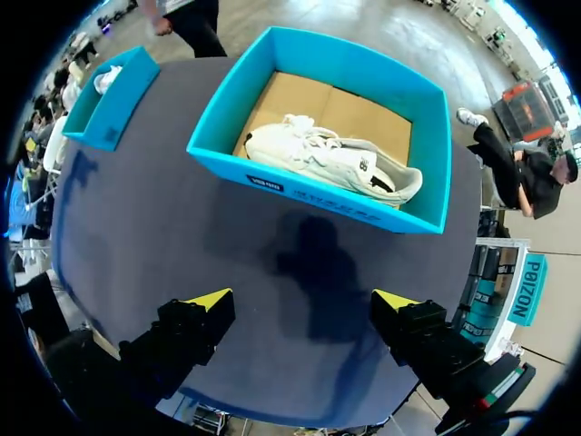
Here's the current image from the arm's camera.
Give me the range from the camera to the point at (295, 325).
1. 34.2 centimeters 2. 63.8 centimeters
1
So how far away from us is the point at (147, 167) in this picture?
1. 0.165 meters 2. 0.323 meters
2
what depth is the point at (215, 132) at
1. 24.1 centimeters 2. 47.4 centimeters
1
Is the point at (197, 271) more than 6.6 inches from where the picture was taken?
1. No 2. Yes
2
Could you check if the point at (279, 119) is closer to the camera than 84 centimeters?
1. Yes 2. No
1
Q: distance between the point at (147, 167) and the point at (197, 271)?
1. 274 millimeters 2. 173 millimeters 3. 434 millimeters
1
